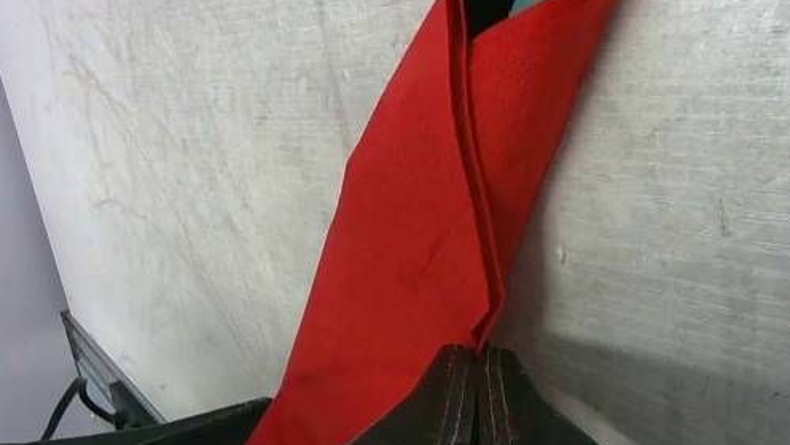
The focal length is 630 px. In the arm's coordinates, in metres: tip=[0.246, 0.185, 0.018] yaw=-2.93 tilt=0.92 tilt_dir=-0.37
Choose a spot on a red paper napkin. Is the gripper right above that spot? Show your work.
Red paper napkin: at (448, 163)
Where the gripper would land: (512, 330)
Offset right in the image ≈ -0.009 m
Offset up in the image ≈ 0.043 m
Image right, in the arm's axes = (cos(yaw), sin(yaw)) = (cos(-2.93), sin(-2.93)) = (-0.978, -0.210)
Image up, in the arm's axes = (-sin(yaw), cos(yaw)) = (0.210, -0.978)
Move = offset right × image right + offset up × image up = -0.009 × (-0.978, -0.210) + 0.043 × (0.210, -0.978) = (0.018, -0.040) m
Goal = tip + move = (0.246, 0.185) + (0.018, -0.040) = (0.264, 0.145) m
Length of the move = √(0.018² + (-0.040)²) = 0.044 m
Lined up (within 0.02 m)? 0.044 ≥ 0.02, so no
